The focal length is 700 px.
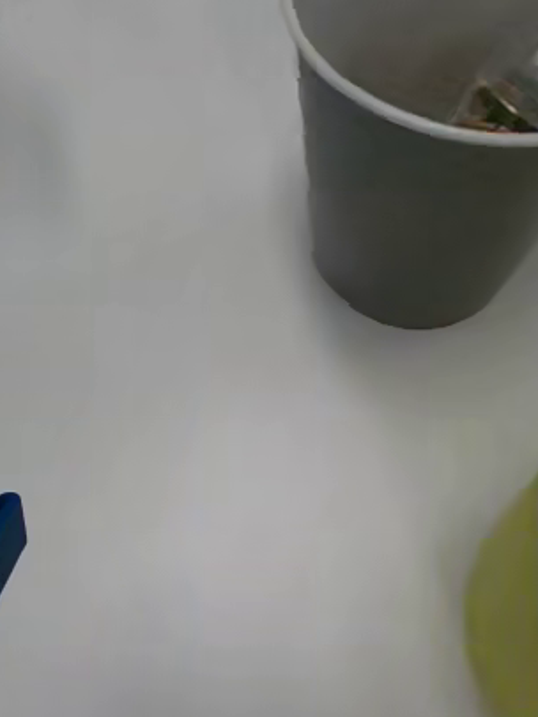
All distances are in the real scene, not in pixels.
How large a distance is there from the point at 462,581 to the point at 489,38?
351 millimetres

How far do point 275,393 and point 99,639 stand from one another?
7.64 inches

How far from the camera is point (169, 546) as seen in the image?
17.86 inches

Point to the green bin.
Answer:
(530, 624)

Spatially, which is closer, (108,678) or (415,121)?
(415,121)

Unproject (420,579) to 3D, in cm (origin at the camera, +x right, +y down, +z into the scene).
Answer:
(9.7, 14.1, 45.3)

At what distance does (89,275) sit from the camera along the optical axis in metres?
0.538

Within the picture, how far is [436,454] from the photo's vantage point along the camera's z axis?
1.609 ft

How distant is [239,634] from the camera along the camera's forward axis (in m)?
0.434

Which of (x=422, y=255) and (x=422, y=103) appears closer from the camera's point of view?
(x=422, y=255)

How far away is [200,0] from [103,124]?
0.190 m

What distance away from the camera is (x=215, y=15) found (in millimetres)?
674

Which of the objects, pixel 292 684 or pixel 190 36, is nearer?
pixel 292 684

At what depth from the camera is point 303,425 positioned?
0.497 meters

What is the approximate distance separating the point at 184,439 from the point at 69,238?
193 millimetres

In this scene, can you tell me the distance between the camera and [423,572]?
0.455 meters

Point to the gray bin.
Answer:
(455, 128)

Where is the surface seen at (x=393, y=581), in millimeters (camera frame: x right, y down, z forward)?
(80, 142, 452)

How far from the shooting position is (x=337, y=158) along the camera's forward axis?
0.369 meters
